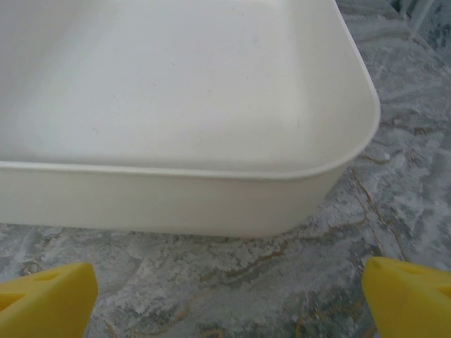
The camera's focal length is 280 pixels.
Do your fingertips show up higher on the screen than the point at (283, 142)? No.
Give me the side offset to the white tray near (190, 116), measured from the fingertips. Left 0.029 metres.
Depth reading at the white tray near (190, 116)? About 0.223 metres.
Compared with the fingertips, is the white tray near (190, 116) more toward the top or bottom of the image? Top.
